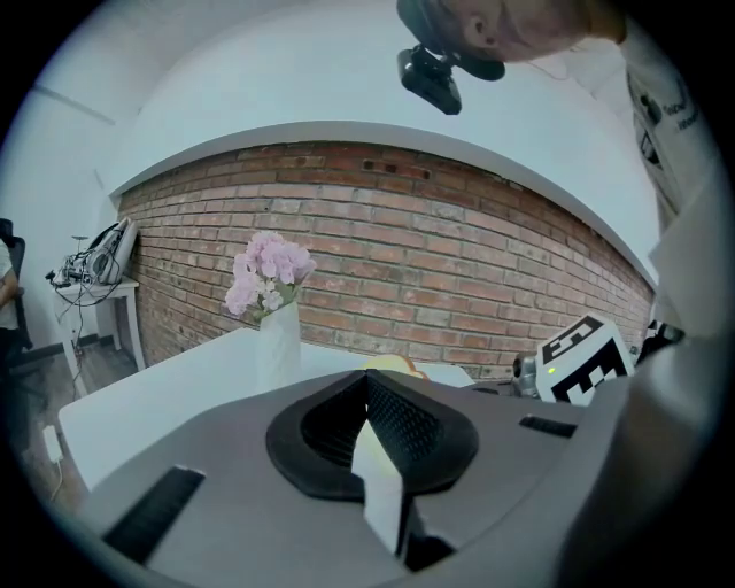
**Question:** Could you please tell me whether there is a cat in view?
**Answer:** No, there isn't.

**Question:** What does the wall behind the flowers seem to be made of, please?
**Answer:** Brick

**Question:** What's the camera's distance to the vase located at <280, 340>?
**Answer:** I'd say 9.3 in.

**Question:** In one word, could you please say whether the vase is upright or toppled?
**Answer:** Upright

**Question:** Along the viewing direction, how far away is the point at <372, 385>?
**Answer:** Roughly 3.8 in.

